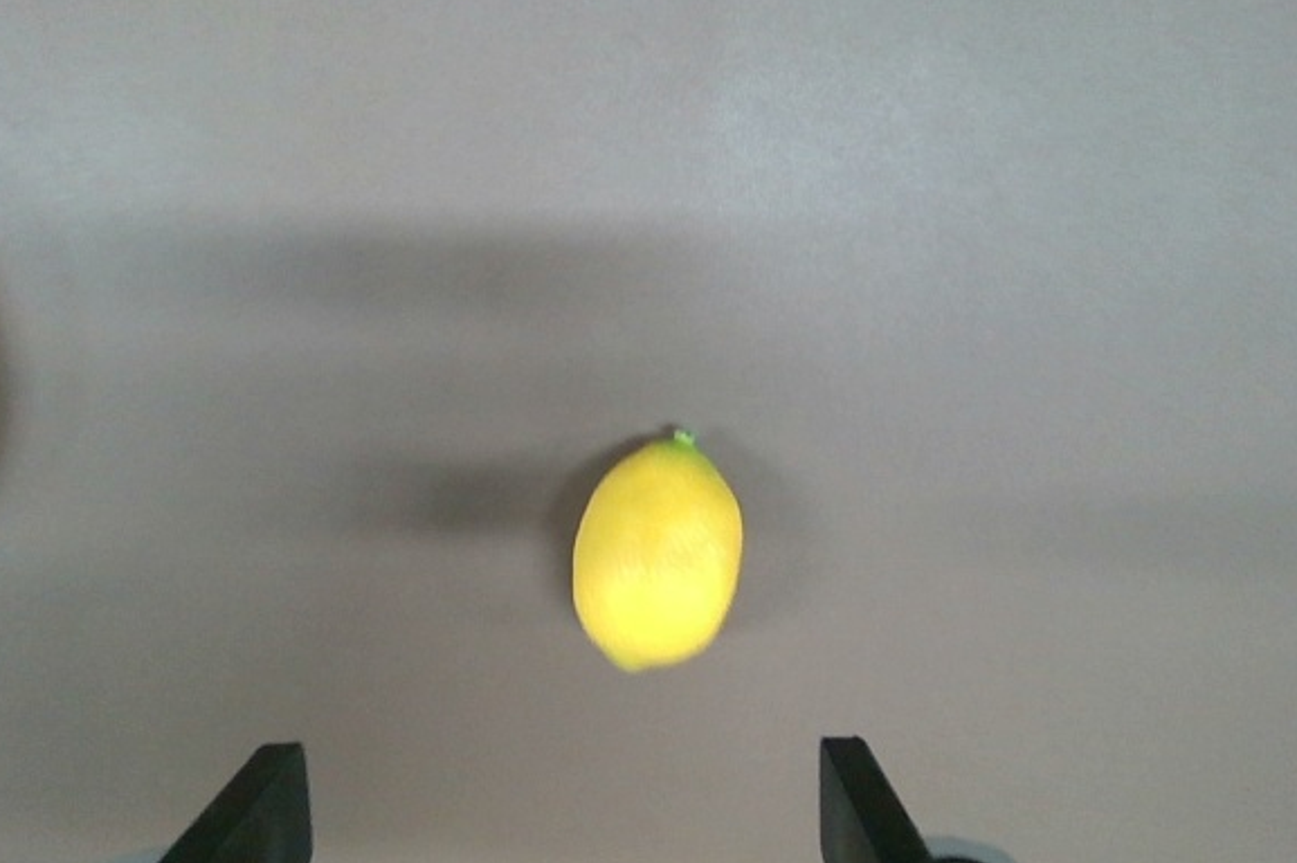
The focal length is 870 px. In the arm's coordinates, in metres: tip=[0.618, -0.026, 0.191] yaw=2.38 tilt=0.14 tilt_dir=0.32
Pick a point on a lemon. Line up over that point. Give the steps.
Lemon: pixel (661, 556)
Going straight down, the gripper lands at: (610, 527)
Gap right in the picture ≈ 0.017 m
Gap up in the picture ≈ -0.007 m
Picture right, in the arm's axes = (cos(yaw), sin(yaw)) = (cos(2.38), sin(2.38)) = (-0.724, 0.690)
Picture up, in the arm's axes = (-sin(yaw), cos(yaw)) = (-0.690, -0.724)
Move = gap right × picture right + gap up × picture up = 0.017 × (-0.724, 0.690) + (-0.007) × (-0.690, -0.724) = (-0.007, 0.017) m
Target = tip + move = (0.618, -0.026) + (-0.007, 0.017) = (0.611, -0.009) m
Length of the move = √((-0.007)² + 0.017²) = 0.018 m
Lined up to begin with (within 0.02 m)? 0.018 < 0.02, so yes
